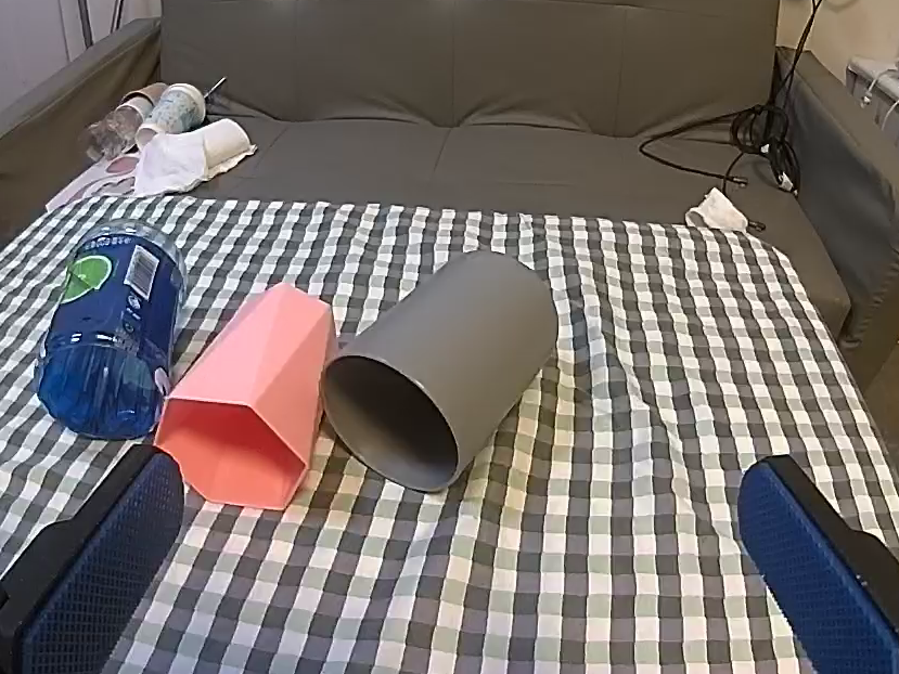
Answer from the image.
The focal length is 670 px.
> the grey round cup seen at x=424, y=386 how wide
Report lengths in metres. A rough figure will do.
approximately 0.07 metres
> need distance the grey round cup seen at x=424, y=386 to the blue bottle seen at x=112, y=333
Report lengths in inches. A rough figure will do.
approximately 6 inches
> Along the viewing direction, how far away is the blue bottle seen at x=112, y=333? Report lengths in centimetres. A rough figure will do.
approximately 27 centimetres
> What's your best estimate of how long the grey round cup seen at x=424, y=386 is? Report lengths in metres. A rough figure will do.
approximately 0.11 metres
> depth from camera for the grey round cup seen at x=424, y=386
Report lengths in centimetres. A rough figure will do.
approximately 24 centimetres
